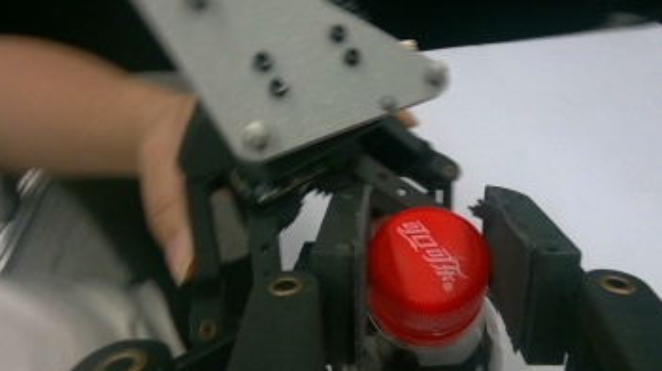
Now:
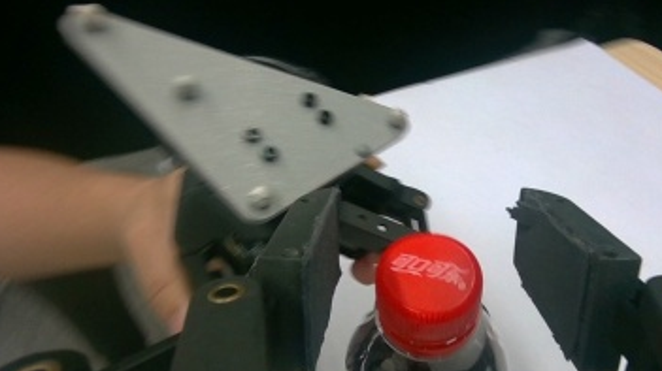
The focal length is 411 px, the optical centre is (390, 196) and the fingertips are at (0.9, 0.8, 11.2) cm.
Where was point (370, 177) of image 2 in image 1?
[399, 136]
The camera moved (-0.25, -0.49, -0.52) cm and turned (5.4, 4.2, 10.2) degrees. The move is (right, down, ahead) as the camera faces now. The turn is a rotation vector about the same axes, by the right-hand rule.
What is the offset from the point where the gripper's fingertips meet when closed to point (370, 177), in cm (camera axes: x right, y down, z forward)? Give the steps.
Match in image 1: (399, 136)
Lens distortion: small, but the shift is too small to rely on once the turn is undone
Depth ≈ 19.0 cm
Right of the camera = (x - centre x) · depth / focal length = (370 - 390) · 19.0 / 411 = -0.9 cm
Down from the camera = (y - centre y) · depth / focal length = (177 - 196) · 19.0 / 411 = -0.9 cm
Offset = (right, down, depth) - fingertips = (-0.9, -0.9, 19.0) - (0.9, 0.8, 11.2) = (-1.8, -1.7, 7.8) cm
Is that point where the fingertips would close? no
